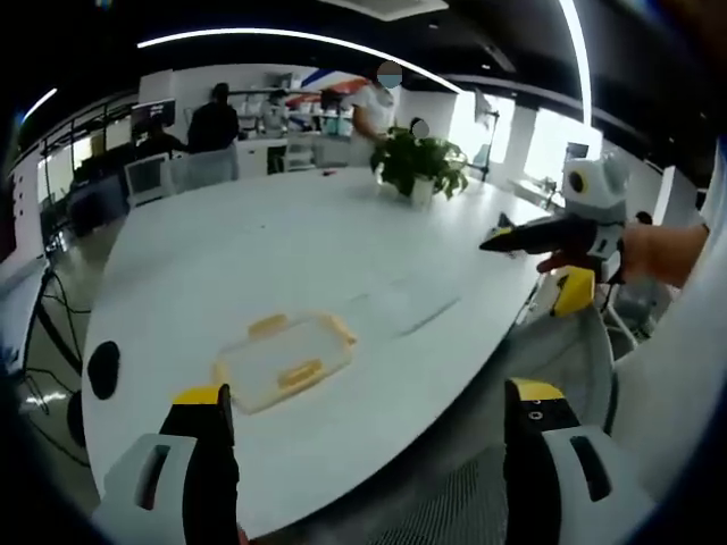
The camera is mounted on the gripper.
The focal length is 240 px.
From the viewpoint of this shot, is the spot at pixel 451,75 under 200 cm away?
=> Nope
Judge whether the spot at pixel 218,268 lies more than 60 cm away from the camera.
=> Nope
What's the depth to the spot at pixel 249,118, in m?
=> 3.62 m
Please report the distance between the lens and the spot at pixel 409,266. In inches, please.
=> 21 in
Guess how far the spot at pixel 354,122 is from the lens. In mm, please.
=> 1502 mm
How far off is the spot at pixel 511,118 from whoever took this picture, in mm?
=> 3999 mm
